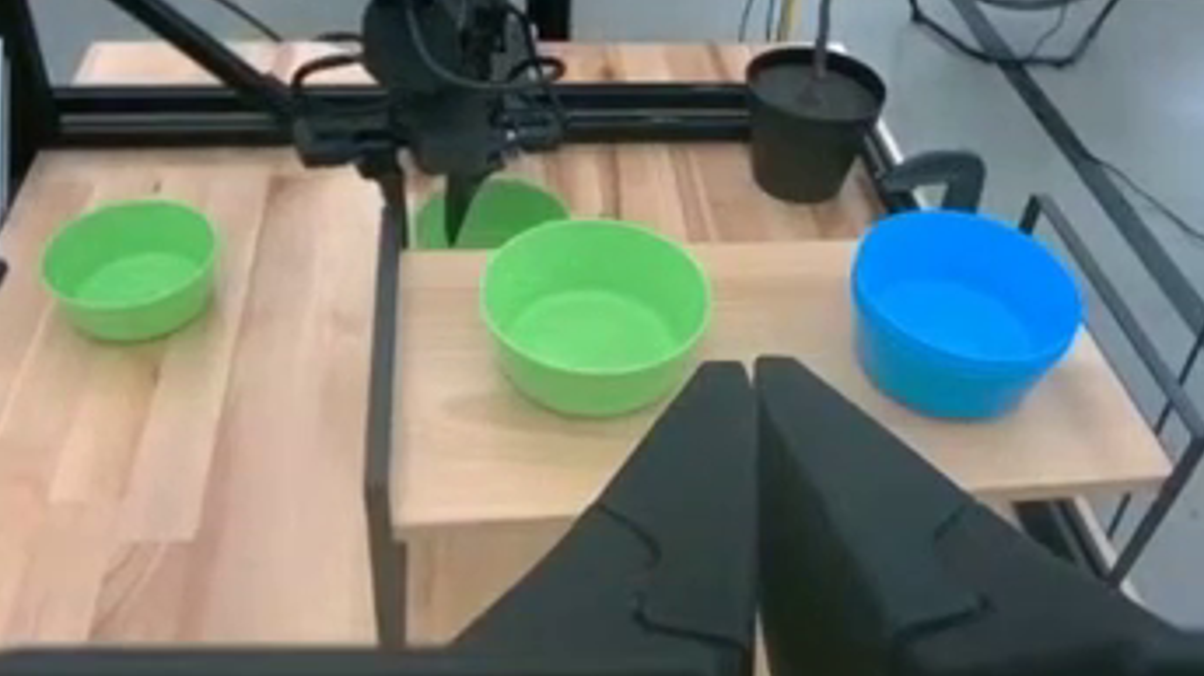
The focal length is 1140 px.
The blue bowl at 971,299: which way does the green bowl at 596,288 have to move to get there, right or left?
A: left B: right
B
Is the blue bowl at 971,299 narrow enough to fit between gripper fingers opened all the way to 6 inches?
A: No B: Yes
B
